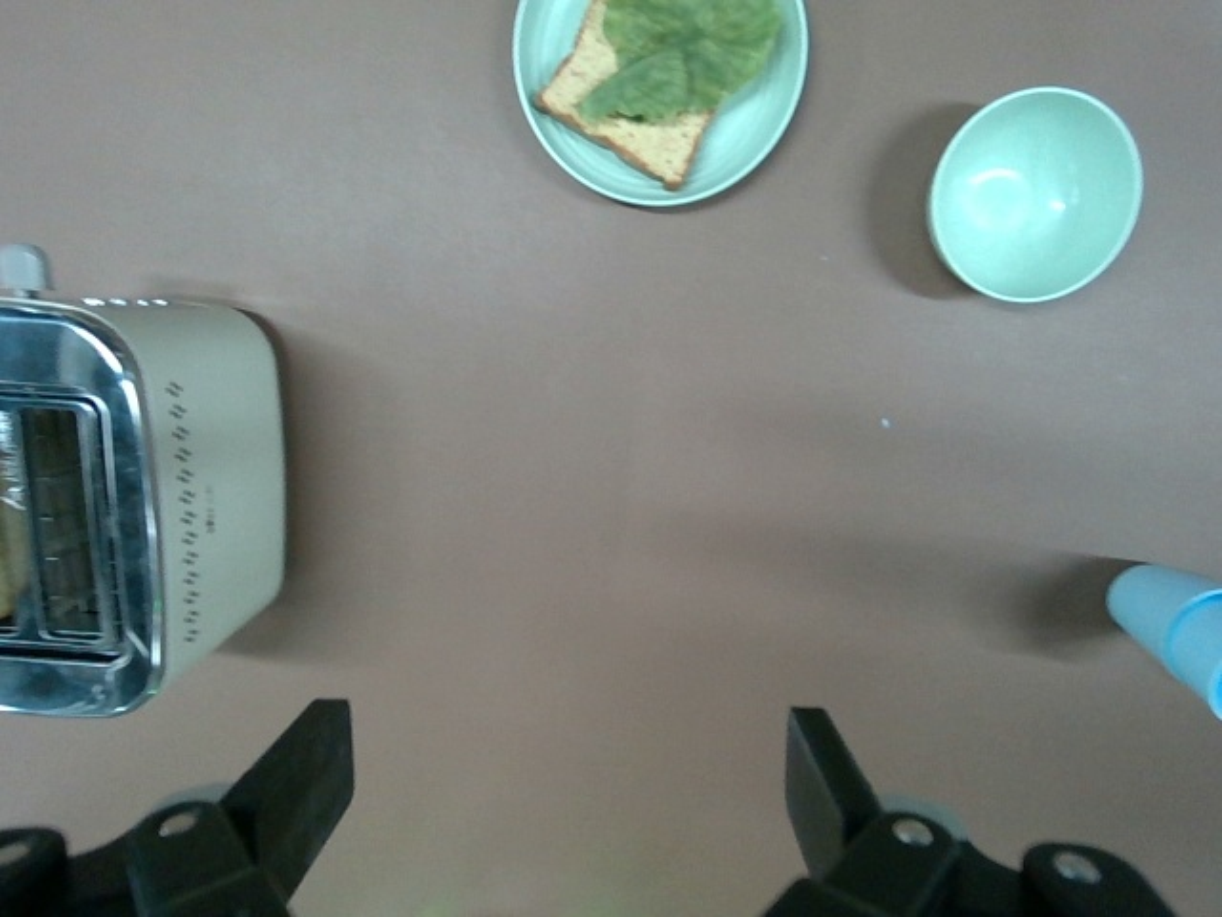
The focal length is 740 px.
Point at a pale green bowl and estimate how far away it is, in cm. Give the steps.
Location: (1037, 180)
Edges: (965, 124), (1107, 266)
Size in the image = sqrt((1107 - 965)**2 + (266 - 124)**2) = 201 px
Physical size ~ 13.4 cm
Depth = focal length * physical size / size in the image = 740 * 13.4 / 201 = 49.3 cm
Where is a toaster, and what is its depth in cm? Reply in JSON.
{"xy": [142, 430], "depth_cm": 41.5}
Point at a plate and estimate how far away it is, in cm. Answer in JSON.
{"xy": [749, 125], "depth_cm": 52.2}
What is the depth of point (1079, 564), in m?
0.59
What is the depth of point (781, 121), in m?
0.51
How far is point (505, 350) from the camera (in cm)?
57.1
